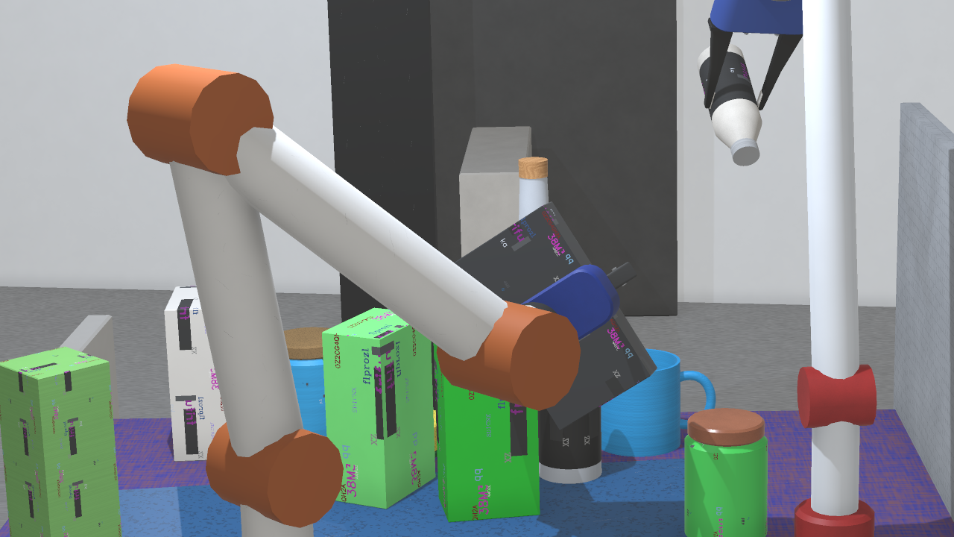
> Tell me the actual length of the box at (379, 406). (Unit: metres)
~0.20 meters
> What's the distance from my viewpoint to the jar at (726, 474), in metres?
~1.76 meters
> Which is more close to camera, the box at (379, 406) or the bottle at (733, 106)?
the box
